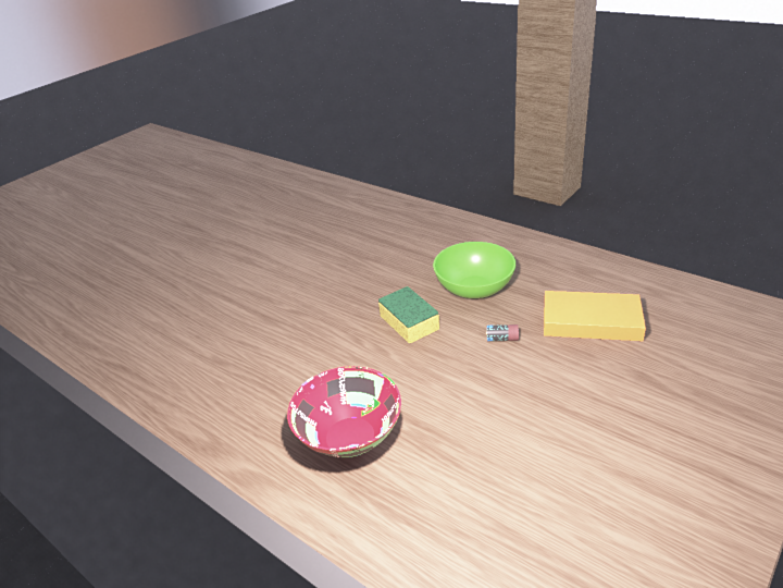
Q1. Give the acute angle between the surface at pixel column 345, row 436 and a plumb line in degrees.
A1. 90

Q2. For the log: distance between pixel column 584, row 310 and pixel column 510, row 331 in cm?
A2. 12.8

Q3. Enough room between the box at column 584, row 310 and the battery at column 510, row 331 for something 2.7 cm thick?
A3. Yes

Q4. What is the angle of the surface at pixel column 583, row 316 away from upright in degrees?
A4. 90

